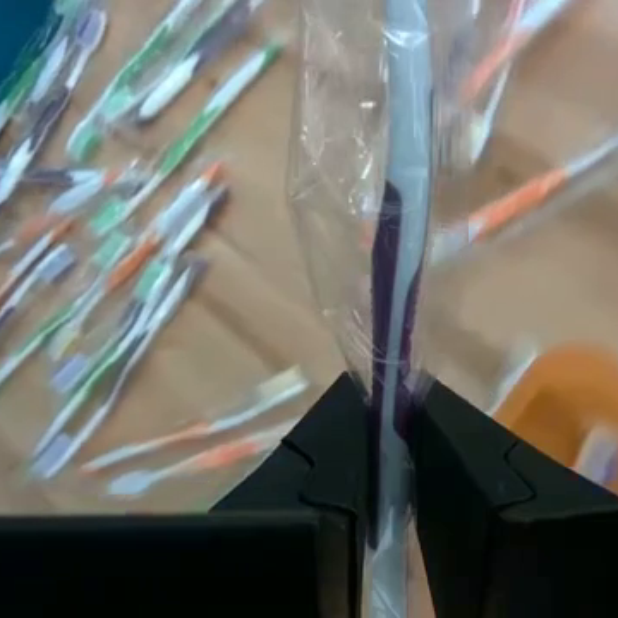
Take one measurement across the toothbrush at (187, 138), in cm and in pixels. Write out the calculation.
True size: about 18.7 cm
Edge pixels: (97, 232), (279, 43)
Size in the image = sqrt((279 - 97)^2 + (232 - 43)^2) = 262 px
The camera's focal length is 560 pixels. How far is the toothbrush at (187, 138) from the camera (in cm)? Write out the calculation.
Distance = focal length * true size / size in the image = 560 * 18.7 / 262 = 40.0 cm
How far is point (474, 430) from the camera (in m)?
0.08
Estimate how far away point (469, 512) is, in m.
0.07
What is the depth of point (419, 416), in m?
0.09
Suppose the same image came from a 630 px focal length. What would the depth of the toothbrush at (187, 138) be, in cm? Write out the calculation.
Distance = focal length * true size / size in the image = 630 * 18.7 / 262 = 45.0 cm
